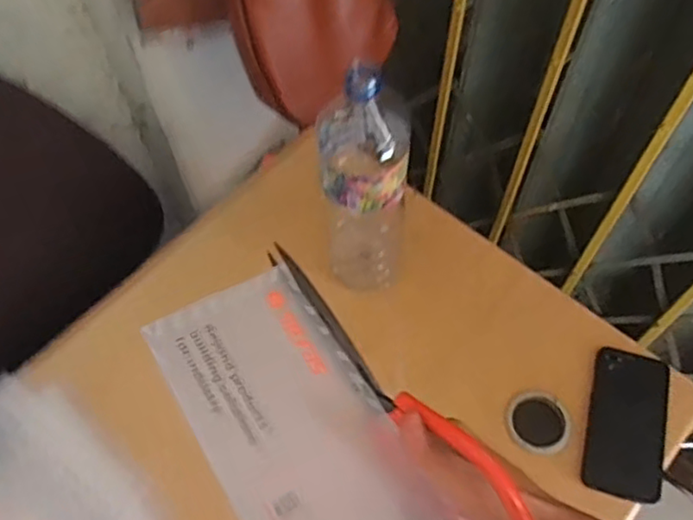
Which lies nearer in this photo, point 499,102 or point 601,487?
point 601,487

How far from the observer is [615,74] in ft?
2.891

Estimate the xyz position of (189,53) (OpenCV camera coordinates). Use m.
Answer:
(-0.250, -0.329, 1.009)

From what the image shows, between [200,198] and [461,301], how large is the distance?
0.722m

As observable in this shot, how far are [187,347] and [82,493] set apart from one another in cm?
44.7

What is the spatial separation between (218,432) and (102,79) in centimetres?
88.1

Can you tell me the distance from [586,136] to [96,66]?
772 millimetres

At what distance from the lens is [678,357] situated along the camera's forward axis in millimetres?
1106

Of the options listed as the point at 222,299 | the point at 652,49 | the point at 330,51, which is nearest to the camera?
the point at 222,299

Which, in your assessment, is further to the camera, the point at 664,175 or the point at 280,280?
the point at 664,175

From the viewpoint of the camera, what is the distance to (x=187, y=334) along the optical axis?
326 millimetres

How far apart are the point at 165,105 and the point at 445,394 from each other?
2.280 feet

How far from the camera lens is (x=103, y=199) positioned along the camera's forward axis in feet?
2.981

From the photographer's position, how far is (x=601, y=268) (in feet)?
3.540

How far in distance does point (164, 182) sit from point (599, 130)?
81.0cm

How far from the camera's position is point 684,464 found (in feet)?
4.620

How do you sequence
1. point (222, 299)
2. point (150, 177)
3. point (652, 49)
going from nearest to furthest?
point (222, 299), point (652, 49), point (150, 177)

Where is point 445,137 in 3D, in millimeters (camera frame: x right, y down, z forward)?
(176, -217, 1139)

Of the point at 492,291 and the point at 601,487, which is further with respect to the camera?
the point at 492,291

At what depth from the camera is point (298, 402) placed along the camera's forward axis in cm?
34.9

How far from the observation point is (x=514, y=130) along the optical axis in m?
1.085

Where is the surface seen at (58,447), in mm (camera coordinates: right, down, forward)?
(-313, 204, 685)

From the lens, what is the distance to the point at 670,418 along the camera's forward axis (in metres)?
0.683
